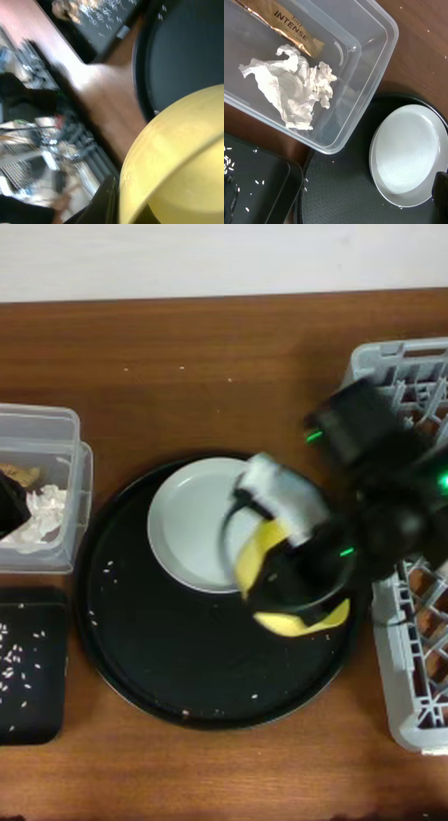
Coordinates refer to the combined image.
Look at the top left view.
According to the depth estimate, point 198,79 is 30.8cm from the camera.
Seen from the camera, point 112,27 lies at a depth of 39.3cm.
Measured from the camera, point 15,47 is 60.3cm away.
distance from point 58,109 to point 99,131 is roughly 10.4cm
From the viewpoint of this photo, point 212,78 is 29.6cm away.
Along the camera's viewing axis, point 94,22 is 41.8cm out.
